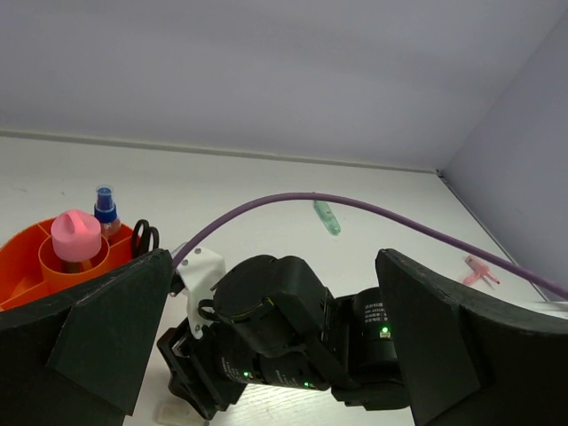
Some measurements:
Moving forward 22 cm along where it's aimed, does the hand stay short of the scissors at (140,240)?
no

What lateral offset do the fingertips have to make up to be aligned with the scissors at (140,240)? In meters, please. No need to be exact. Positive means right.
-0.16

